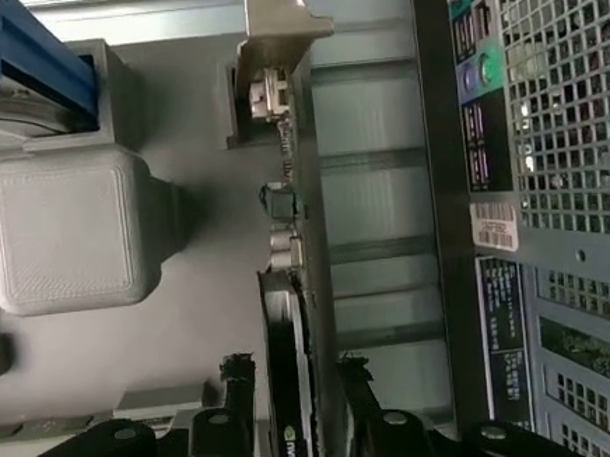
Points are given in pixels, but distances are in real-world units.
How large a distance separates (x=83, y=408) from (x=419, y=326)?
151mm

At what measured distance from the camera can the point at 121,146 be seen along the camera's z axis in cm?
19.6

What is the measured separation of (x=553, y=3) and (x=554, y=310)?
0.11 meters

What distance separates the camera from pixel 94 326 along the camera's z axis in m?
0.23

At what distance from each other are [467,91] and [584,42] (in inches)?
2.86

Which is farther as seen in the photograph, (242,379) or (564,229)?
(564,229)

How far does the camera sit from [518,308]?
0.24 m

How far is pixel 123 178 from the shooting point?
95 mm

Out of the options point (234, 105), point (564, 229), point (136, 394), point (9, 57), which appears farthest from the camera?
point (136, 394)

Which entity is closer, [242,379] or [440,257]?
[242,379]

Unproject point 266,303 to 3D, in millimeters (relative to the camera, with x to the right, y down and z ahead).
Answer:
(-12, 22, 163)

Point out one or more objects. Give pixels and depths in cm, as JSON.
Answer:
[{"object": "grey parts tray", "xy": [196, 334], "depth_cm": 23.6}, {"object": "gpu", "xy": [293, 292], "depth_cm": 16.2}]

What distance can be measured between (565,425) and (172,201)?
0.18m

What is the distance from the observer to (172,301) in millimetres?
234

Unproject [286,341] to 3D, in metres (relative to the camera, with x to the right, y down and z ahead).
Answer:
(-0.006, 0.033, 0.162)

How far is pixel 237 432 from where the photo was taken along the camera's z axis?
10.0 cm

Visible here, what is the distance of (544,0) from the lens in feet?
0.55

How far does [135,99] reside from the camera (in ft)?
0.73
